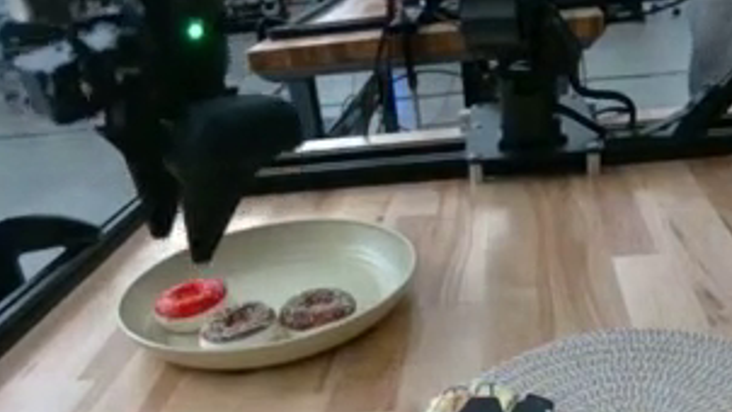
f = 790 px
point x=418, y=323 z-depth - 505 millimetres.
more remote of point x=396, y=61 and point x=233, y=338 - Point x=396, y=61.
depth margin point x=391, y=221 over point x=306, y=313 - 183 millimetres.
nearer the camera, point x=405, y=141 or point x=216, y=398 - Point x=216, y=398.
